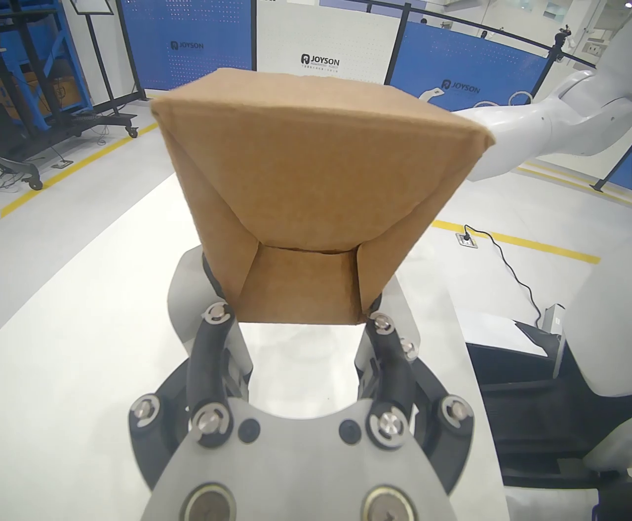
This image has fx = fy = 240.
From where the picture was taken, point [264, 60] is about 2.48 m away.
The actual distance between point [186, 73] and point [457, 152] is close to 3.75 m.
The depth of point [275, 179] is 0.06 m.
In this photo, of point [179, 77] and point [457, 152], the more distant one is point [179, 77].
